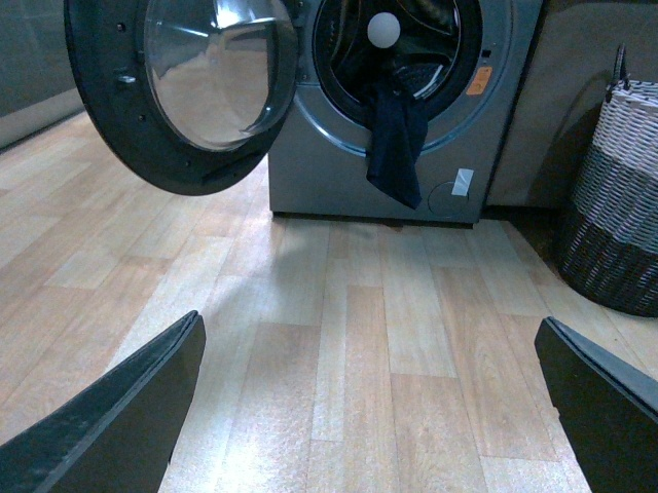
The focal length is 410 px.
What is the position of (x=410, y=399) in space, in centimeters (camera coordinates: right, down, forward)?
(14.5, 25.9, 72.3)

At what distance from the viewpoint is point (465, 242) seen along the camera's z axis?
1168mm

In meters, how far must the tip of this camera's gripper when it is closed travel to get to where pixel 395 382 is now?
0.696

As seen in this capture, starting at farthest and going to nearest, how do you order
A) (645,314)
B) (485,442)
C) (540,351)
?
(645,314)
(485,442)
(540,351)

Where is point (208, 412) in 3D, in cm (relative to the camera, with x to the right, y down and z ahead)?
(-19.9, 26.4, 67.4)

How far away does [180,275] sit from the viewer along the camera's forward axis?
96.5cm

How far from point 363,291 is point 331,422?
1.159 ft

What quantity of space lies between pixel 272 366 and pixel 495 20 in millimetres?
863

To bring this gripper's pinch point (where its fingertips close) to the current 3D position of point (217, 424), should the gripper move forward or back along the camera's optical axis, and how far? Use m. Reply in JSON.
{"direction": "forward", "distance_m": 0.554}

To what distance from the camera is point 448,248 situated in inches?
44.75

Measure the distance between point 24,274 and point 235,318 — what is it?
20.35 inches

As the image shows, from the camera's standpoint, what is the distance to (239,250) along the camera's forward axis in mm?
1067

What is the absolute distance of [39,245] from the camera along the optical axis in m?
1.024

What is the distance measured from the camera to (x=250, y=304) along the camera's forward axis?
0.902 meters

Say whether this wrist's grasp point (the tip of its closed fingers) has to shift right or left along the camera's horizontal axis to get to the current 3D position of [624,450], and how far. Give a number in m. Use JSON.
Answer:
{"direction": "right", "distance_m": 0.045}

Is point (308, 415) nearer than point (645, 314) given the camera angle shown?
Yes

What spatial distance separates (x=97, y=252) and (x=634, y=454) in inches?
44.78

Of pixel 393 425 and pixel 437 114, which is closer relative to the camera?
pixel 393 425

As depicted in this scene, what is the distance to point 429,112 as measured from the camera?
1.010 metres

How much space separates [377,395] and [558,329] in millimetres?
673

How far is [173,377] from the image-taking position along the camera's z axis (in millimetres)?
85

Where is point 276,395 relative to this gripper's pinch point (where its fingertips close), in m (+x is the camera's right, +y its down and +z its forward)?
(-0.101, 0.231, 0.609)

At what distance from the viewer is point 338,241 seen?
1.119m

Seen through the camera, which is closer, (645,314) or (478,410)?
(478,410)

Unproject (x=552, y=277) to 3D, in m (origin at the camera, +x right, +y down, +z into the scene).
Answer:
(0.582, 0.066, 1.059)

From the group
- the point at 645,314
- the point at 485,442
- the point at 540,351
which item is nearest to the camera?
the point at 540,351

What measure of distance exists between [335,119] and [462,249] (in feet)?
1.610
